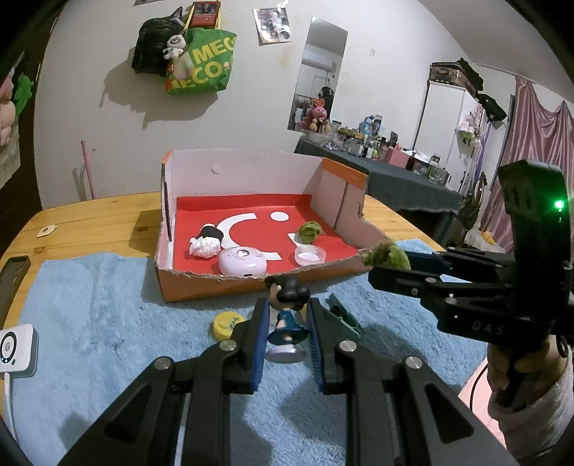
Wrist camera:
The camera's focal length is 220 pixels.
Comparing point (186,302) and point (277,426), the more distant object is point (186,302).
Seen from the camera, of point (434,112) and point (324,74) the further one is point (434,112).
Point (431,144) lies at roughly 58.2 inches from the camera.
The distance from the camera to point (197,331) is 7.0 inches.
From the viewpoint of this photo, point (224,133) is 43.2 inches away.
